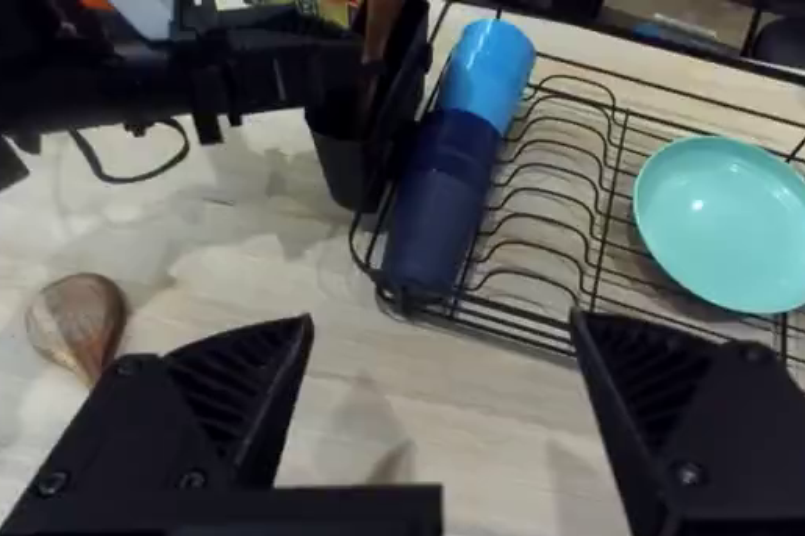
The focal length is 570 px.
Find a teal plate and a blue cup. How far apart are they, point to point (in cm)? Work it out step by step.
Teal plate: pixel (733, 224), depth ≈ 51.3 cm
Blue cup: pixel (491, 63), depth ≈ 48.2 cm
Gap across the image ≈ 25.8 cm
Depth gap = 51.3 - 48.2 = 3.1 cm
Straight-line distance = sqrt(gap across the image^2 + depth gap^2) = sqrt(25.8^2 + 3.1^2) = 26.0 cm
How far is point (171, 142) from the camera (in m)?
0.534
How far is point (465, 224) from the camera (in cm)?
43.0
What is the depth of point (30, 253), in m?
0.475
